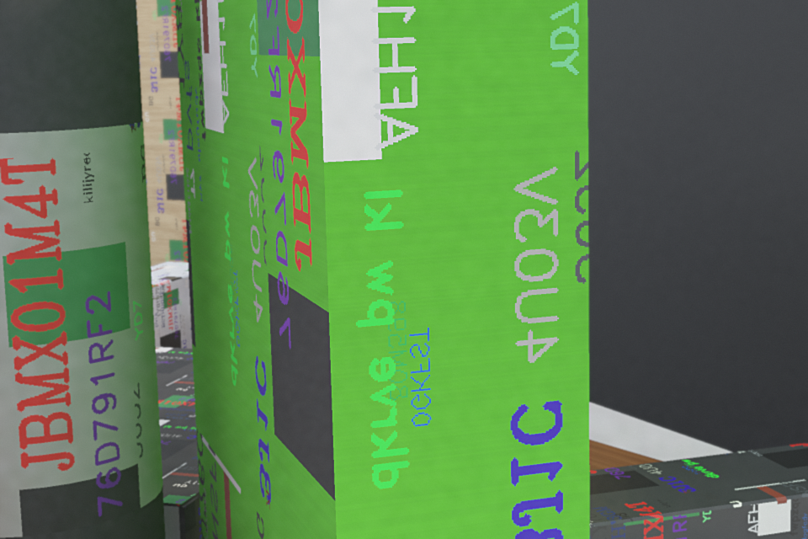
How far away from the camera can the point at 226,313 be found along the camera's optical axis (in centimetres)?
39.3

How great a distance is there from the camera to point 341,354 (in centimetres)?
29.1

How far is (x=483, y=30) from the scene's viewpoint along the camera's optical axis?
29.0cm

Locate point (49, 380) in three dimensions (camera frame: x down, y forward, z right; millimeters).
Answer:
(30, 388, -96)

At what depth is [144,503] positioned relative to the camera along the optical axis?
0.415 metres

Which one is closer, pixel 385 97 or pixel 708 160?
pixel 385 97

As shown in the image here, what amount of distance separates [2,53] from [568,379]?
0.173 meters

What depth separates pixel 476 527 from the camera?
30.6 centimetres

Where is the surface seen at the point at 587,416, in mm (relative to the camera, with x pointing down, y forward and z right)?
(32, 311, 40)

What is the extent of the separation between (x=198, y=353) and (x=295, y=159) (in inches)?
5.91

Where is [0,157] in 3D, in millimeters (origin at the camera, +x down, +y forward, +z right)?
(-29, 375, -106)

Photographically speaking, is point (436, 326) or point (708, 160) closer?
point (436, 326)

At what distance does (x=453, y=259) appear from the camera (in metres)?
0.296

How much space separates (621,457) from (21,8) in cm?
32.0

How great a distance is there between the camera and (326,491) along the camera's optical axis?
0.990ft

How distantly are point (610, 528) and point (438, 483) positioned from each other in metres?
0.107

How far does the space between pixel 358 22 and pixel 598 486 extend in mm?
193

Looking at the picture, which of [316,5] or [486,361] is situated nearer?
[316,5]

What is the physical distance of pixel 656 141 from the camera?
1.009 m

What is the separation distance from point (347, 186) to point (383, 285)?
22mm

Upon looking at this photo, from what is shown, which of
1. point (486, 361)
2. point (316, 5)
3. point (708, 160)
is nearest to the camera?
point (316, 5)

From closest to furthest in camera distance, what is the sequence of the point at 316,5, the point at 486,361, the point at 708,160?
1. the point at 316,5
2. the point at 486,361
3. the point at 708,160

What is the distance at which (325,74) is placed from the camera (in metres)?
0.281
